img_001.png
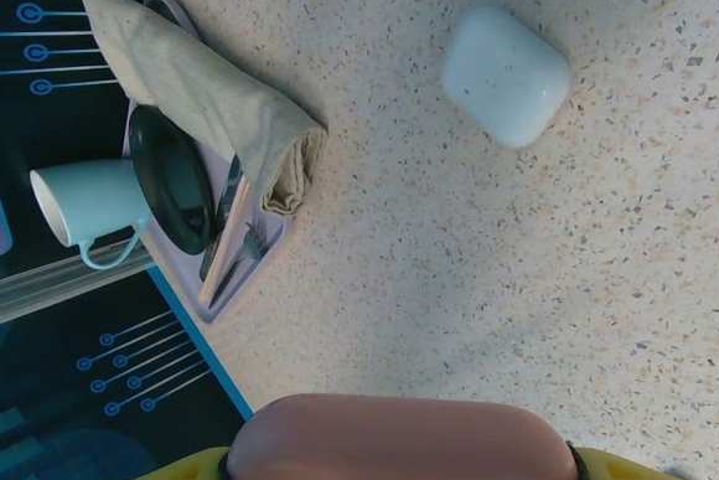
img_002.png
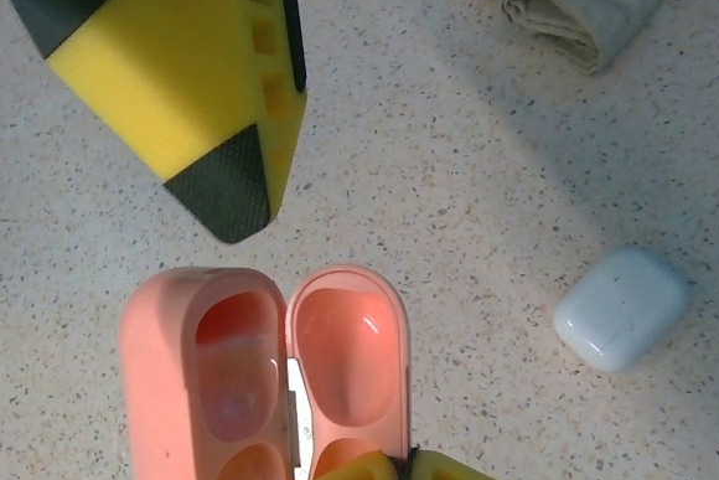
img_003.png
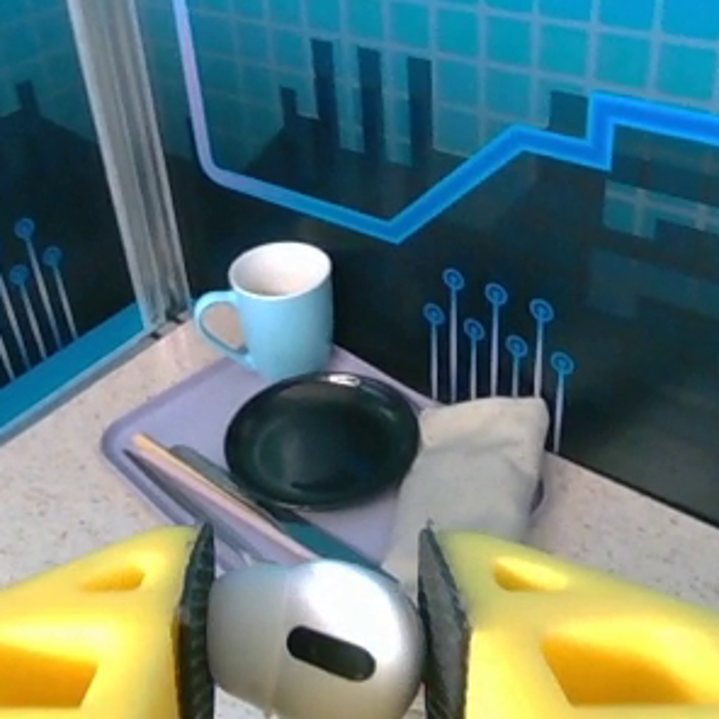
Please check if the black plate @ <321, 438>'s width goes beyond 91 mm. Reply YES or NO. YES
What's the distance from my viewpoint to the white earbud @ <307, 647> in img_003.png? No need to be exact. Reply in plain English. About 84 mm from the camera.
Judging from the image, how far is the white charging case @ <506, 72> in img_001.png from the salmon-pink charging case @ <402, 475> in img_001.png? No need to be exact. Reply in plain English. approx 183 mm
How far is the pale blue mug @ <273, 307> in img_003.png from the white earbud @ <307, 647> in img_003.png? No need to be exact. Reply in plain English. About 676 mm, straight-line.
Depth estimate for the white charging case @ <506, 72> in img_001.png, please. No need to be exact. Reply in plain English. Around 202 mm.
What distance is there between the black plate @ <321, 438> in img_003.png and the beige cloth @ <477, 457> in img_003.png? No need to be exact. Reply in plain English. I get 128 mm.
